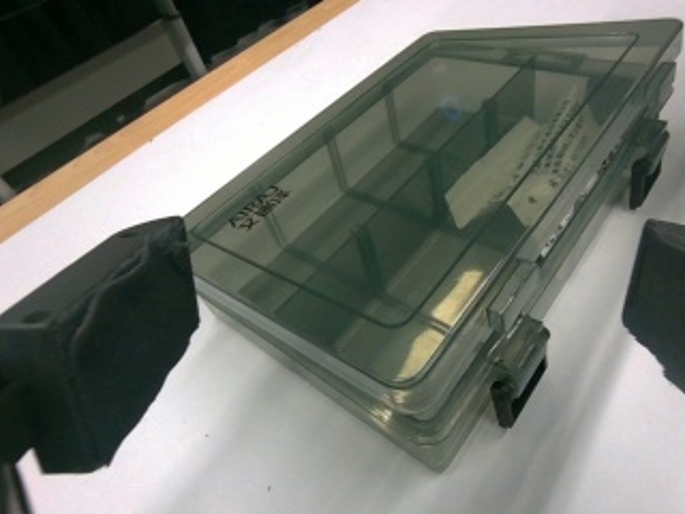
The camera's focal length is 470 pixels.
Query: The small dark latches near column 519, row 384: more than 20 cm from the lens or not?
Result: No.
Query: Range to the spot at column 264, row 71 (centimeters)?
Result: About 40.8 cm.
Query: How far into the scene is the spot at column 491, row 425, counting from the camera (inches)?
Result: About 6.0 in.
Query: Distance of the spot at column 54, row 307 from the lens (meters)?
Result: About 0.066 m.
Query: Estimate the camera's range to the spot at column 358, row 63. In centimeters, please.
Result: About 37.6 cm.
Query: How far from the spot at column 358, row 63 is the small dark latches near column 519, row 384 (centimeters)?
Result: About 31.3 cm.
